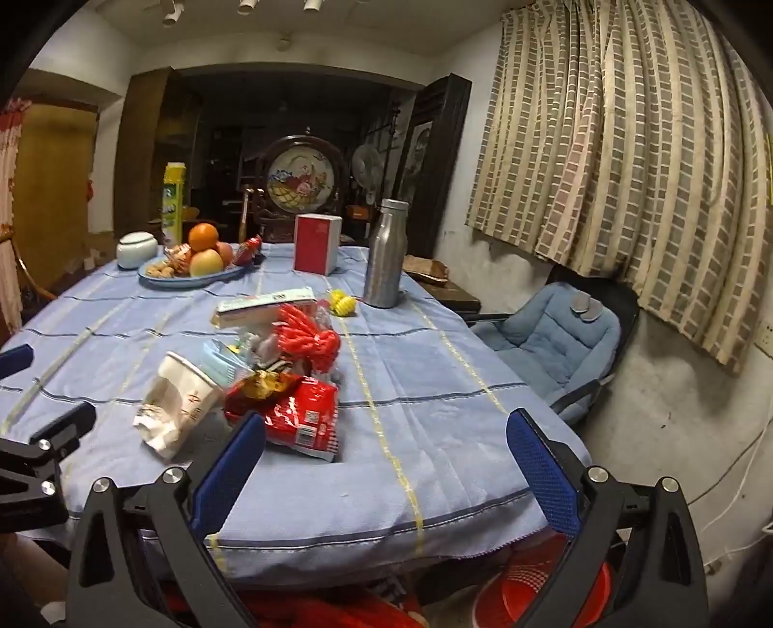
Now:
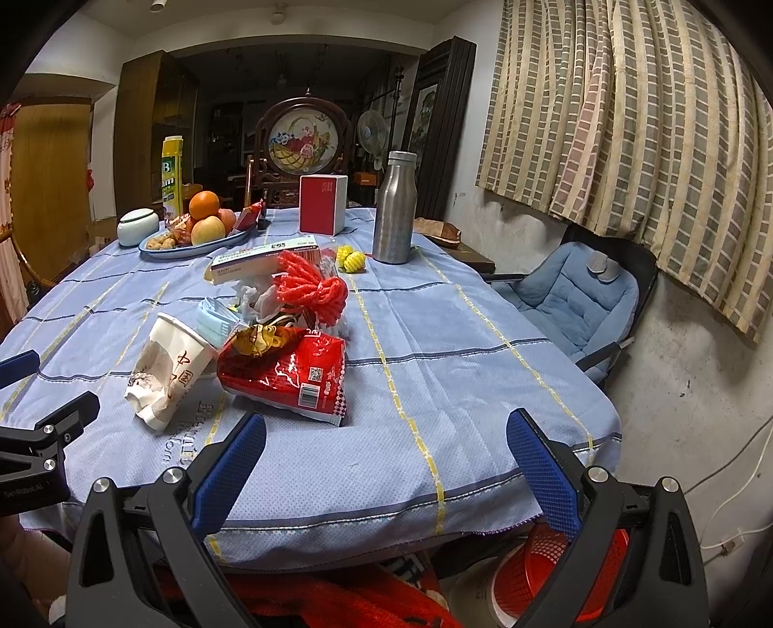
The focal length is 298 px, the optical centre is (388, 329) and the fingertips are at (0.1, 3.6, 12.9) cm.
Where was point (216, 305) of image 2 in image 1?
[220, 347]
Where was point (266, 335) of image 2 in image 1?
[269, 381]
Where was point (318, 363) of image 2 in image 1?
[314, 407]
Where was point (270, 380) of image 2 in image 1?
[272, 420]
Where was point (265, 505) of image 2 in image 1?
[267, 528]
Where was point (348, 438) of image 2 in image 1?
[339, 472]
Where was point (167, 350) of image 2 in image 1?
[177, 387]
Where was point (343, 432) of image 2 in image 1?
[335, 467]
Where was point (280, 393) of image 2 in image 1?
[280, 432]
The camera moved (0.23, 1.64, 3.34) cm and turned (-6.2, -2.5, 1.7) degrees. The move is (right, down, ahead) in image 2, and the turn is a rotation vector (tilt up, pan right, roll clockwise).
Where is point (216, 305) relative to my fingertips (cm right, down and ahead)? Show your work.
Same point in image 1: (220, 347)
Lens distortion: too large to triangulate
Estimated depth ≈ 24.7 cm
Right of the camera ≈ -16.2 cm
Down from the camera ≈ -2.2 cm
Offset = (right, down, depth) - fingertips = (-16.2, -2.2, 24.7) - (0.1, 3.6, 12.9) = (-16.3, -5.8, 11.8) cm
Would closing now pinch that exact spot? no
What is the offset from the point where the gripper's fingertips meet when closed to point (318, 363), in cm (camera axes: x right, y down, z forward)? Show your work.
Same point in image 1: (314, 407)
Lens distortion: too large to triangulate
Estimated depth ≈ 22.6 cm
Right of the camera ≈ -5.5 cm
Down from the camera ≈ 2.7 cm
Offset = (right, down, depth) - fingertips = (-5.5, 2.7, 22.6) - (0.1, 3.6, 12.9) = (-5.6, -0.9, 9.7) cm
Would closing now pinch that exact spot? no
